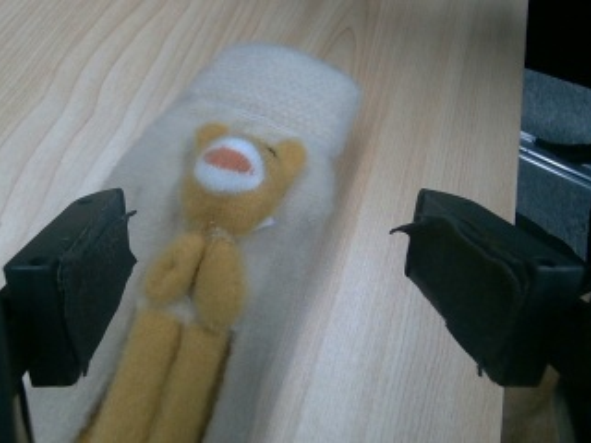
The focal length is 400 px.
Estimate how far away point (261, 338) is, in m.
0.145
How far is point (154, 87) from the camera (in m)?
0.220
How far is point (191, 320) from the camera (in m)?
0.137
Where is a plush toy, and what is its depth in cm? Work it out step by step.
Pixel: (237, 179)
Endpoints: (146, 274), (243, 309)
Size in pixels = sqrt((243 - 146)^2 + (309 - 274)^2) = 103 px
True size ≈ 3.5 cm
Distance = focal length * true size / size in pixels = 400 * 3.5 / 103 = 13.6 cm
